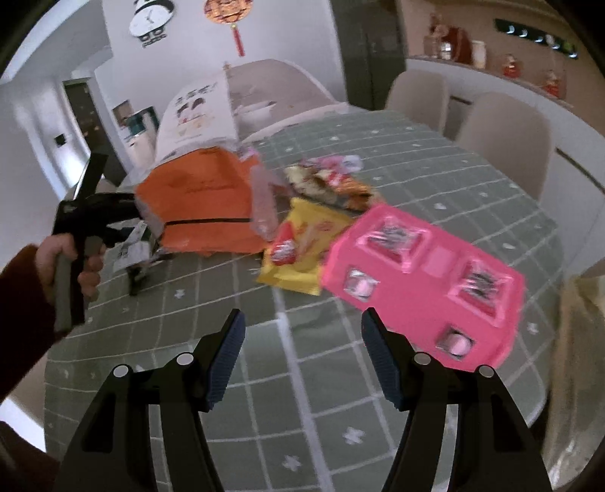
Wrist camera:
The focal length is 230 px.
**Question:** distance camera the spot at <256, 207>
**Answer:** About 197 millimeters.

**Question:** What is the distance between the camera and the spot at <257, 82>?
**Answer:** About 625 millimeters.

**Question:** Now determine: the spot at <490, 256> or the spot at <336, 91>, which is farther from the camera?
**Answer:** The spot at <336, 91>.

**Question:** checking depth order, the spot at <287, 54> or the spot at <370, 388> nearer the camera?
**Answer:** The spot at <370, 388>.

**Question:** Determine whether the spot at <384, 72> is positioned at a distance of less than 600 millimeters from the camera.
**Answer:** No.

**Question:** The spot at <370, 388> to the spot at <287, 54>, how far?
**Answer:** About 2148 millimeters.

